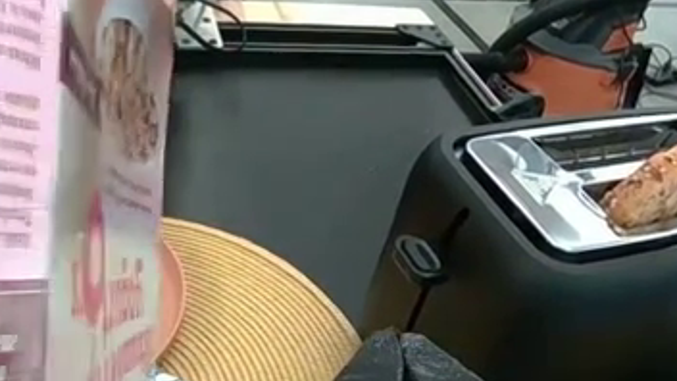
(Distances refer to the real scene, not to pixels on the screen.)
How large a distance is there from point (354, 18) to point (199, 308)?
552 mm

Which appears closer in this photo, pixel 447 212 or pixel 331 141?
pixel 447 212

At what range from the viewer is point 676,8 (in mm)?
3761

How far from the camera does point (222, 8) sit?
812 millimetres

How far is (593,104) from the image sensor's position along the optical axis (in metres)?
2.059

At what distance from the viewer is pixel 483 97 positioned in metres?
0.758

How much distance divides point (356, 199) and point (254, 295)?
0.524 ft

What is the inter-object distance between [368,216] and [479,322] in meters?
0.255

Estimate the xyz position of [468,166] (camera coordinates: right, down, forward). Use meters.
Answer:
(0.071, -0.012, 0.342)

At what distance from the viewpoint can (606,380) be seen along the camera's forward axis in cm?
35.8

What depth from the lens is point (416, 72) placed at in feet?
2.674

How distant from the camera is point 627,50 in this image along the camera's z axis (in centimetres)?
208.2

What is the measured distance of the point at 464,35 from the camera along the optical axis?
9.935 feet

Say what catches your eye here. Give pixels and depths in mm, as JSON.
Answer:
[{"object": "black toaster", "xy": [622, 297], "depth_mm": 305}]

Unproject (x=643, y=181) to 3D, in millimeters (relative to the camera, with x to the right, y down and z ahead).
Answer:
(160, -4, 326)

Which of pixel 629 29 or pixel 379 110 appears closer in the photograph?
pixel 379 110

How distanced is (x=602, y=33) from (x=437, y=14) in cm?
125.7

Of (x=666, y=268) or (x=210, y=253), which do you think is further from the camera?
(x=210, y=253)
